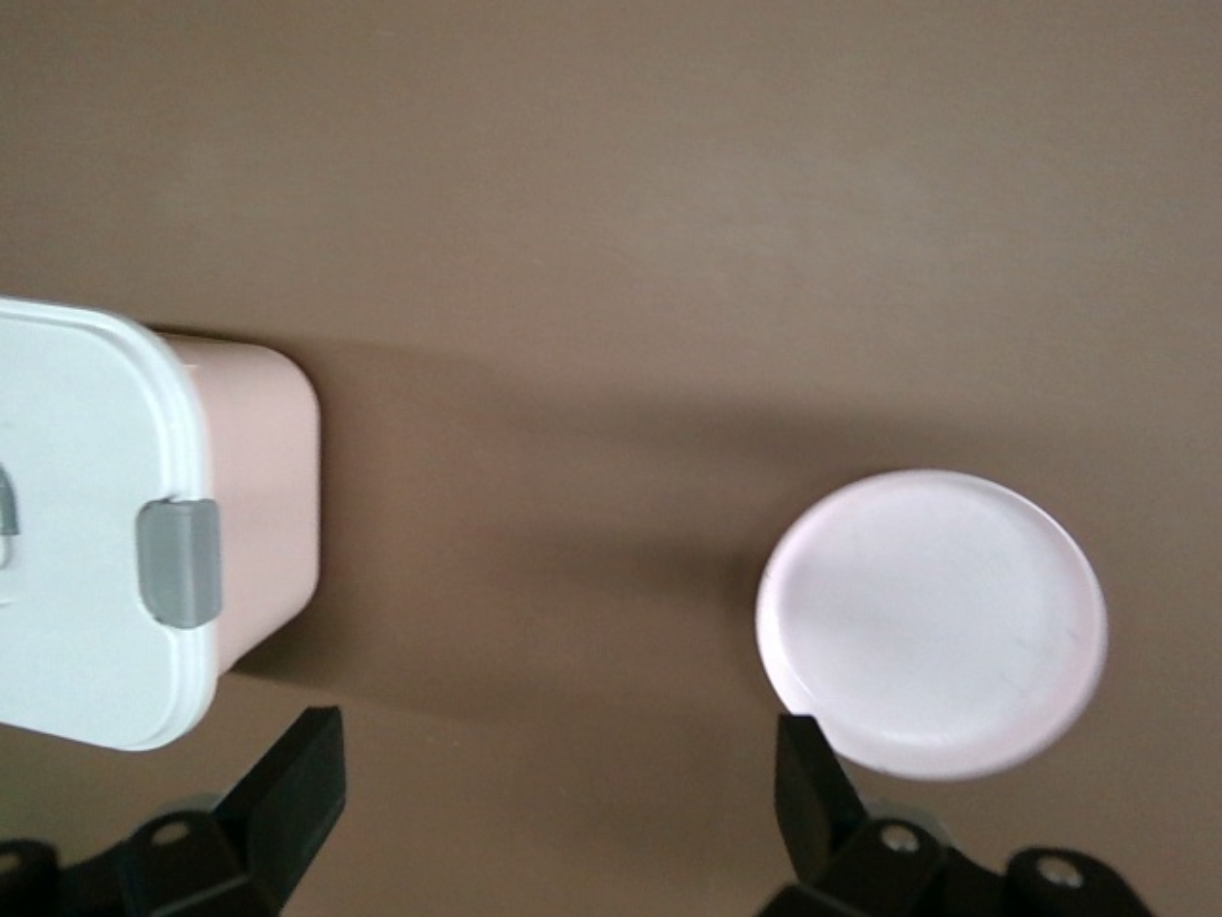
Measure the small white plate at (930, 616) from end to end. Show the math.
Actual size ≈ 18.7 cm
Endpoints: (757, 624), (1104, 624)
Apparent size = 1104 - 757 = 347 px
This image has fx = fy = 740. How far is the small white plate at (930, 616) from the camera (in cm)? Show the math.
Distance = focal length * actual size / apparent size = 740 * 18.7 / 347 = 39.9 cm
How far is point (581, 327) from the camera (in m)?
0.452
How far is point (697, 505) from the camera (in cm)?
45.6
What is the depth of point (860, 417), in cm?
42.4
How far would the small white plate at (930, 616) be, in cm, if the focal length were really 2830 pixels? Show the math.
Distance = focal length * actual size / apparent size = 2830 * 18.7 / 347 = 152.5 cm
